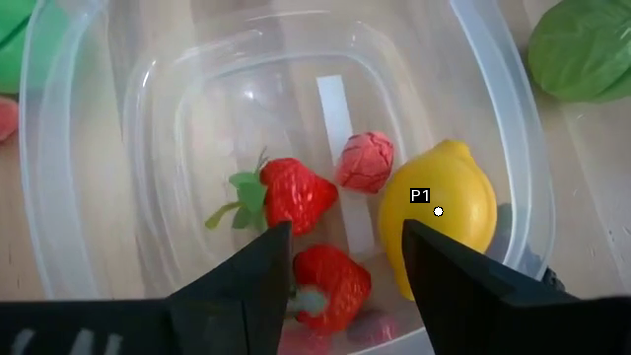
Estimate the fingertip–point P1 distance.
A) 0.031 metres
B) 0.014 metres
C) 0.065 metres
A) 0.031 metres

